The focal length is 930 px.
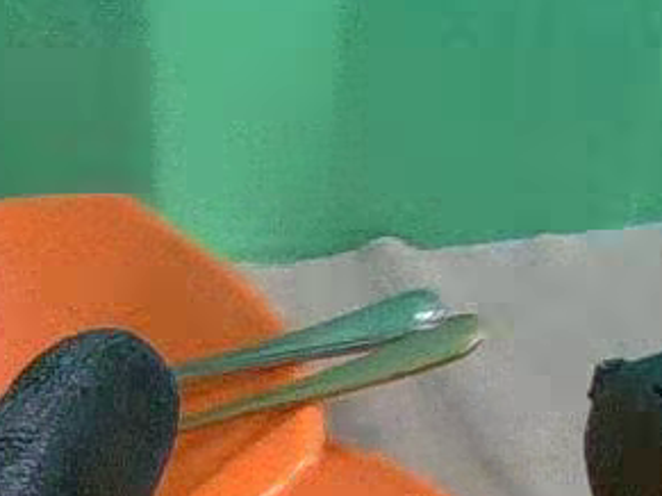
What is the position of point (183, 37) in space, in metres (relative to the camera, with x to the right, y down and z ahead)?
(-0.057, -0.080, 0.358)

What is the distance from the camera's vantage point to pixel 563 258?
0.430 meters

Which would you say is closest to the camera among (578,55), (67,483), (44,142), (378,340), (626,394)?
(67,483)

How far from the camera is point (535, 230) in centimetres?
45.1

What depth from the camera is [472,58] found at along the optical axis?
401mm

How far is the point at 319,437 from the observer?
211mm

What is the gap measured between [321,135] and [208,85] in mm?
54

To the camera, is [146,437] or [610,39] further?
[610,39]

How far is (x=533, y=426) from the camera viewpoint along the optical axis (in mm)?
314

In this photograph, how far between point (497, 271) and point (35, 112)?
20.6 centimetres

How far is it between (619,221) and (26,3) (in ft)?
0.971

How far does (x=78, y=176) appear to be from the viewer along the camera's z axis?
1.196ft

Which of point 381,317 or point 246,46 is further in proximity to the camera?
point 246,46

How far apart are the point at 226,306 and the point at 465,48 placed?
19.0 centimetres

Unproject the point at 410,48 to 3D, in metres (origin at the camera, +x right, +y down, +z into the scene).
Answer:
(0.033, -0.082, 0.390)

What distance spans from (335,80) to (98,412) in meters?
0.318

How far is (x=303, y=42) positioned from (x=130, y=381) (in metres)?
0.300

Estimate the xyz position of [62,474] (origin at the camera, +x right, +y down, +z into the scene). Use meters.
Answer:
(-0.021, 0.017, 0.070)

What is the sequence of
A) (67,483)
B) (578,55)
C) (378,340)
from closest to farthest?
(67,483)
(378,340)
(578,55)

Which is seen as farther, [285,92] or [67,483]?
[285,92]

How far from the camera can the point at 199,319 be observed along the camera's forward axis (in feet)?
0.867

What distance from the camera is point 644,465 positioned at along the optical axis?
8.7 cm

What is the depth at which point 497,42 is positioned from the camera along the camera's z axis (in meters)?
0.402
